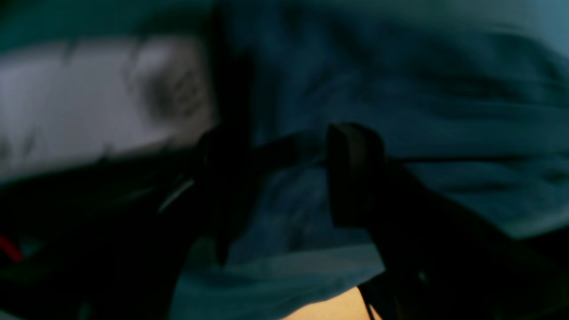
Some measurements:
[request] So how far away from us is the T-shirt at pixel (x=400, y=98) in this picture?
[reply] It's about 0.163 m away.
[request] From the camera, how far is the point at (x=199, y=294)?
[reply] Somewhere near 0.132 m.
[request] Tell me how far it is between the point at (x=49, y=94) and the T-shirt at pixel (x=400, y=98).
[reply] Best guess: 0.181 m.
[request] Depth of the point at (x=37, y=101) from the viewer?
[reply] Estimated at 0.086 m.
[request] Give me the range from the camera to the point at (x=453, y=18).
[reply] Roughly 0.157 m.
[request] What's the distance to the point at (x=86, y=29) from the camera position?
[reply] About 0.100 m.
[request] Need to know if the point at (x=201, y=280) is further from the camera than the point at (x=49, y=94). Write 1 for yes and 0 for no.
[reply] 1
